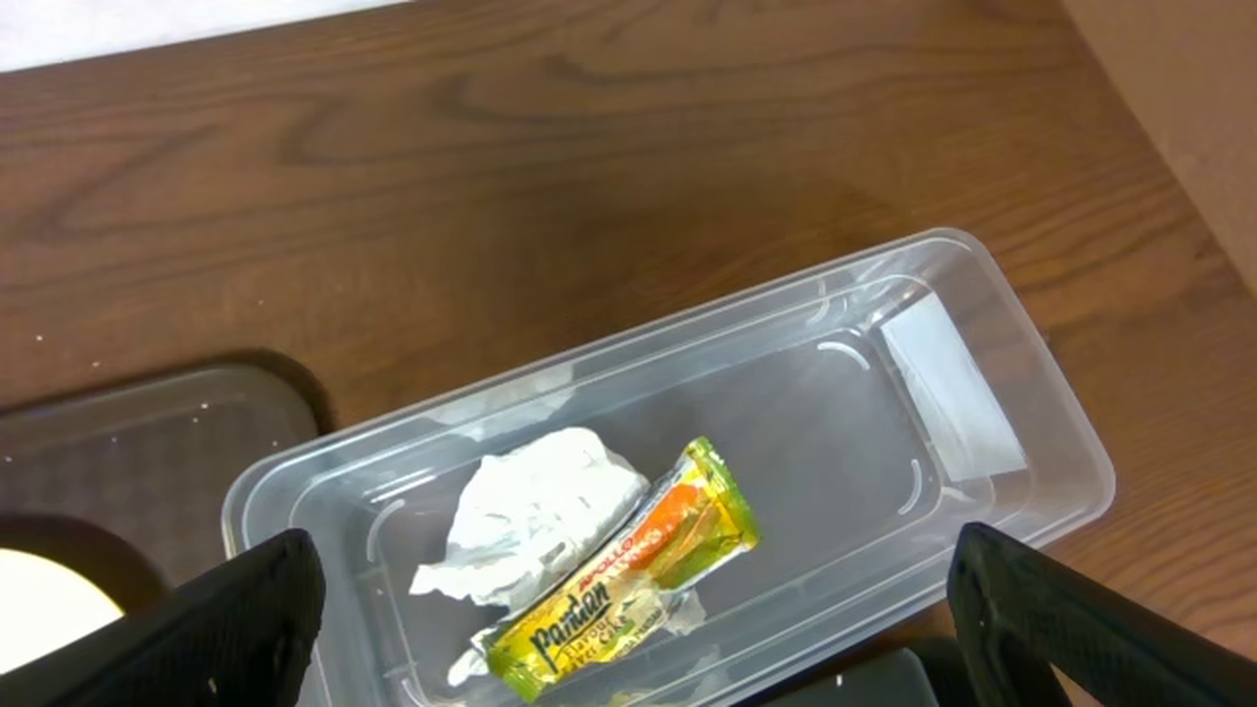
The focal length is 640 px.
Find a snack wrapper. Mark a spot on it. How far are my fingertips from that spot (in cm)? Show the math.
Where the fingertips would meet: at (621, 585), depth ≈ 9.5 cm
Snack wrapper: at (692, 527), depth ≈ 28.1 cm
Ahead = object depth - fingertip depth = 28.1 - 9.5 = 18.6 cm
Right of the fingertips ≈ 3.1 cm
Down from the fingertips ≈ 4.3 cm
Distance = sqrt(ahead^2 + right^2 + down^2) = sqrt(18.6^2 + 3.1^2 + 4.3^2) = 19.3 cm
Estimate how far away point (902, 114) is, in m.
0.417
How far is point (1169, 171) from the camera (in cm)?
42.5
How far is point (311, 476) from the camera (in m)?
0.233
